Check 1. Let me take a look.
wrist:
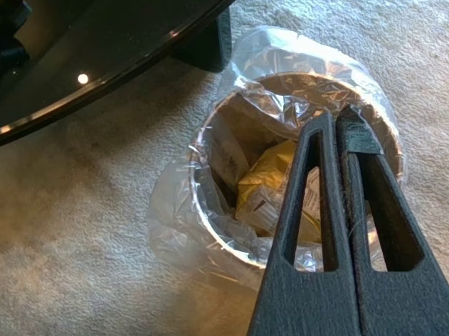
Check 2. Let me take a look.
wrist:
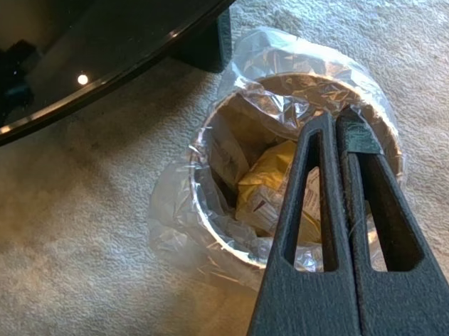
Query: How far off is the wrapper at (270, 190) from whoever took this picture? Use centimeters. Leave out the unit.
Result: 47.6
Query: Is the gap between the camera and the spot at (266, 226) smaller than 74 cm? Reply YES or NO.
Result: YES
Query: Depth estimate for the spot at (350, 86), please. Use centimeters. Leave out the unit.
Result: 40.0
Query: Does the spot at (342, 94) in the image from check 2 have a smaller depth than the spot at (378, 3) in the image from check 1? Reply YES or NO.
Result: YES
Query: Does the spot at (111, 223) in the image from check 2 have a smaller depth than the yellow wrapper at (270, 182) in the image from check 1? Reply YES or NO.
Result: NO
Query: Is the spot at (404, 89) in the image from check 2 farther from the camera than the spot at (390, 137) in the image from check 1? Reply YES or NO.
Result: YES
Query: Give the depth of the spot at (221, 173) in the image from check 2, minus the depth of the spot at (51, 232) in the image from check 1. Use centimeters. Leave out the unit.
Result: -31.0
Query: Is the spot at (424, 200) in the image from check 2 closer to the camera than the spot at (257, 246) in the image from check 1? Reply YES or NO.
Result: NO
